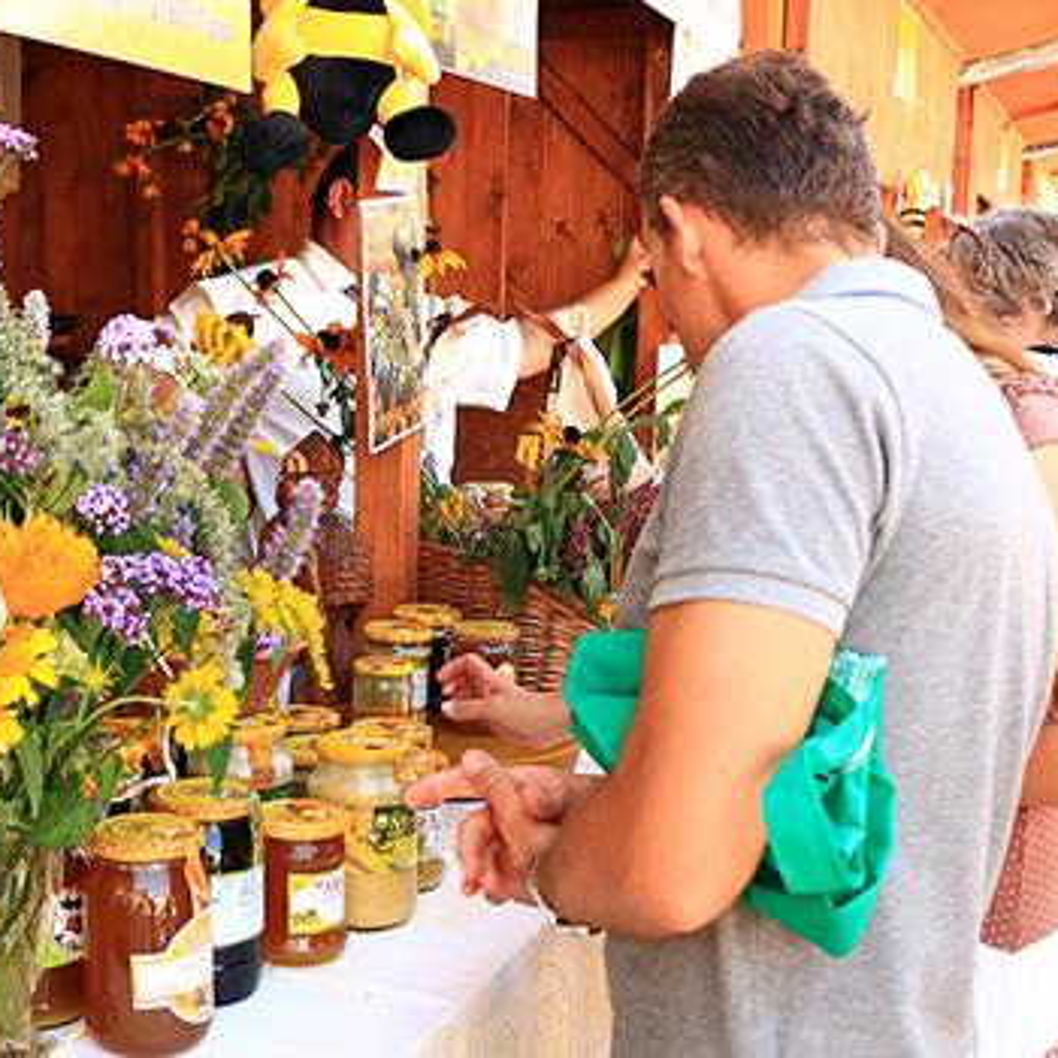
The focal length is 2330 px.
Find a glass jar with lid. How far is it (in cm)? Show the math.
Pixel: (225, 878)
Edges: (210, 781), (249, 996)
Size in pixels = sqrt((249 - 210)^2 + (996 - 781)^2) = 219 px
Real size ≈ 15.3 cm
Distance = focal length * real size / size in pixels = 2330 * 15.3 / 219 = 162.8 cm
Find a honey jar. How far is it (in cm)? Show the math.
Pixel: (303, 881)
Edges: (303, 799), (303, 965)
Size in pixels = 965 - 799 = 166 px
Real size ≈ 12.2 cm
Distance = focal length * real size / size in pixels = 2330 * 12.2 / 166 = 171.2 cm
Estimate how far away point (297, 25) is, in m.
2.207
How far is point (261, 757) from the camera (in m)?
1.824
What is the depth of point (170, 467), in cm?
145.2
